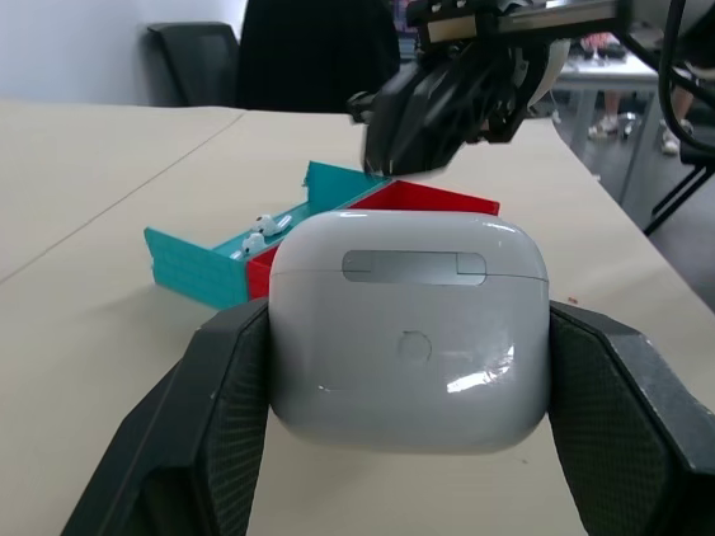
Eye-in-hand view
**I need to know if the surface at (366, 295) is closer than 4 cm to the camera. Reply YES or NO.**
NO

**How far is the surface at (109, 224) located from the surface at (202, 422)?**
390 mm

